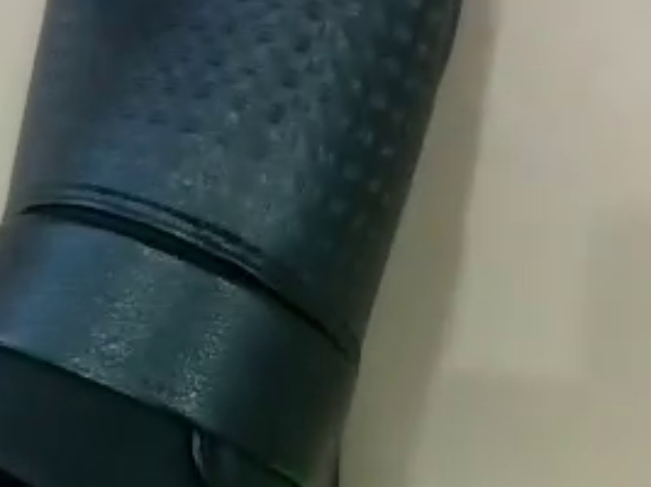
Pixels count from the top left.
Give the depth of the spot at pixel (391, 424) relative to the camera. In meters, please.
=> About 0.212 meters from the camera.
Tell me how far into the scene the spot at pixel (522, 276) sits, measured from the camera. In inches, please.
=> The depth is 7.5 inches.
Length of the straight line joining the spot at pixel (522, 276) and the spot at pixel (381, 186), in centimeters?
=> 5.9 centimeters or so.
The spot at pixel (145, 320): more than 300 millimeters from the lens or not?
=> no
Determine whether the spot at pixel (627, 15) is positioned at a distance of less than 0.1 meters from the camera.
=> no
